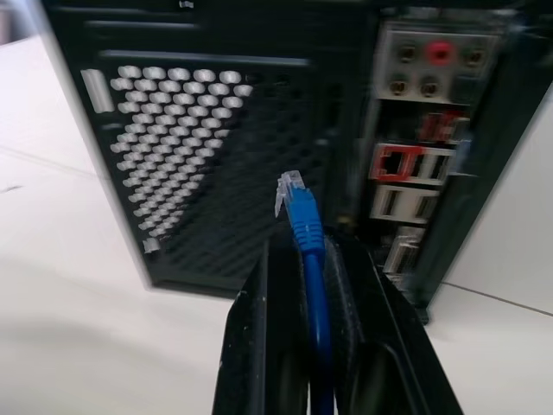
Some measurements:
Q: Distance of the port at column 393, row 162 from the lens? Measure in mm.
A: 157
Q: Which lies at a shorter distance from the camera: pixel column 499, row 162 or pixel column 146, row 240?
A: pixel column 499, row 162
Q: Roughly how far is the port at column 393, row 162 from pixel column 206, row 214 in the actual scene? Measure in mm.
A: 105
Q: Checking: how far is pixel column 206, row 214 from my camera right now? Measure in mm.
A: 198
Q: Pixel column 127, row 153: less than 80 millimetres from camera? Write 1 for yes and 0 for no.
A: 0
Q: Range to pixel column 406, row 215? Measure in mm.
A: 177
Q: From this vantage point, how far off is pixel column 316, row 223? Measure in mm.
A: 87
